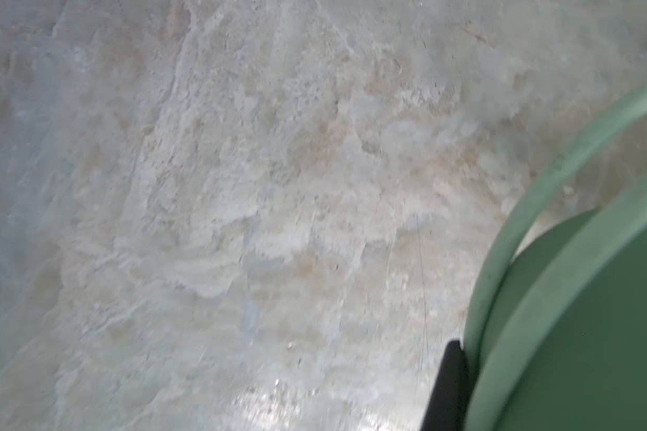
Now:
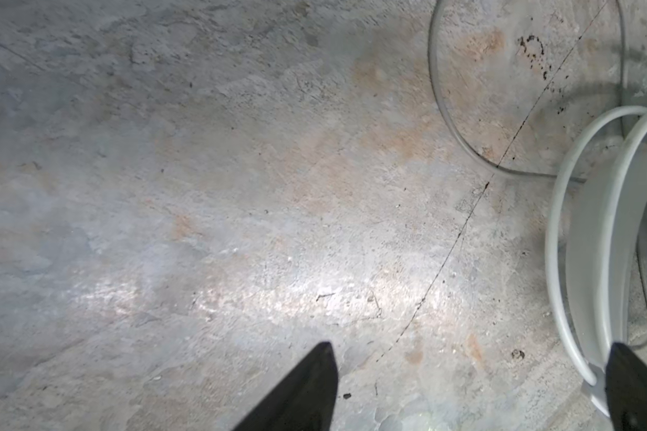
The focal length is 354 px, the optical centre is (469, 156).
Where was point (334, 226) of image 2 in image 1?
out of view
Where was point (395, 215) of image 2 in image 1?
out of view
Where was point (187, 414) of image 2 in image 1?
out of view
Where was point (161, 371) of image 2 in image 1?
out of view
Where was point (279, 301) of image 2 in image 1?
out of view
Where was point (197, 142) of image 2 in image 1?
out of view
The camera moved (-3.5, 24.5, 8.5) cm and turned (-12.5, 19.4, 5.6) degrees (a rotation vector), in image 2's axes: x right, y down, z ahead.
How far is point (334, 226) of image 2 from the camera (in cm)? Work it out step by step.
Same point in image 1: out of view, so can't triangulate
Depth by eye ≈ 18.2 cm
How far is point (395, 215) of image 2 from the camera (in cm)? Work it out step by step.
Same point in image 1: out of view, so can't triangulate
Depth by eye ≈ 19.7 cm
